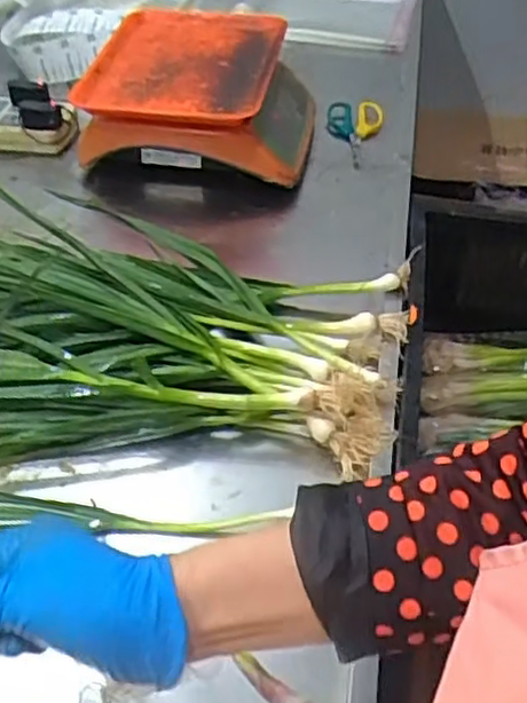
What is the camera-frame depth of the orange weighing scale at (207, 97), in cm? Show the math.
Edge pixels: (68, 97), (312, 97)
True span across the line of sight ≈ 31.6 cm
Span in pixels = 312 - 68 = 244 px
Focal length ≈ 760 px
Depth = focal length × true span / span in pixels = 760 × 31.6 / 244 = 98.4 cm
